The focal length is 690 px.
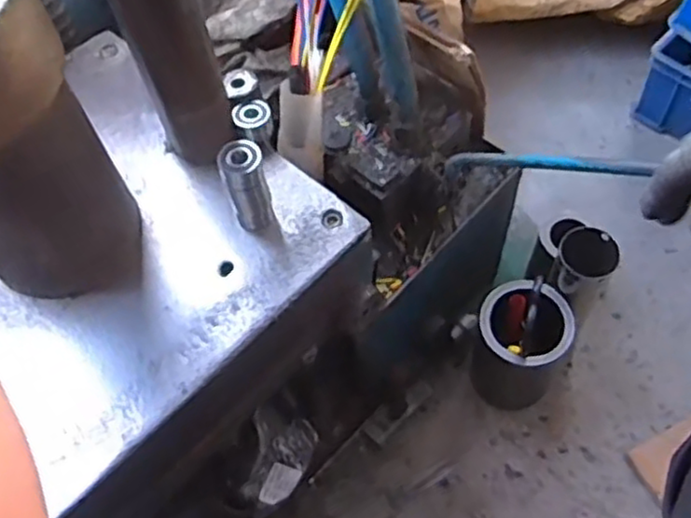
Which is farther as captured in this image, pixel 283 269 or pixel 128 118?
pixel 128 118

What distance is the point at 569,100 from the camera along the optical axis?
4.321 ft

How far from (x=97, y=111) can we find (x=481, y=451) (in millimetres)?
649

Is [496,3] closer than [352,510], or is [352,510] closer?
[352,510]

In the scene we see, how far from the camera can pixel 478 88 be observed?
81.7cm

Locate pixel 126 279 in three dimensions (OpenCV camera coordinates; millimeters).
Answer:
(-188, 19, 620)

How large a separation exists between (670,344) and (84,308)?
0.839m

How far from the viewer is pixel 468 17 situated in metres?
1.324

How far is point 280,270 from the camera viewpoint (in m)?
0.611

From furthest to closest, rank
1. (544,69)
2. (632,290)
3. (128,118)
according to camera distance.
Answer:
(544,69), (632,290), (128,118)

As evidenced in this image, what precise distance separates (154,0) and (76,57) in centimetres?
27.3

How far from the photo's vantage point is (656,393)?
99.4 centimetres

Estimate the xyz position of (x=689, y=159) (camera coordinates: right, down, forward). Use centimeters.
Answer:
(19.7, -5.7, 38.7)

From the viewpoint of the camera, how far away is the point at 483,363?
101.1 centimetres

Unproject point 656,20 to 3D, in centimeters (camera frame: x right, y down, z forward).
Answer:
(56.4, -43.0, 124.3)

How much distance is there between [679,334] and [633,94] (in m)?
0.502

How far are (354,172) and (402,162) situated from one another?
5.5 cm

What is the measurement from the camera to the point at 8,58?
0.426 meters

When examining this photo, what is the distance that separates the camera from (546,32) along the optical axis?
1.386 meters

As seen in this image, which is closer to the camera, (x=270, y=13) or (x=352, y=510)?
(x=270, y=13)

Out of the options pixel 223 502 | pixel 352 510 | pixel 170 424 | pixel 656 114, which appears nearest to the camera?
pixel 170 424

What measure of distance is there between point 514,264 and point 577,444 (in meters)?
0.311

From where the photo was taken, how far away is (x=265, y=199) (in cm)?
61.9
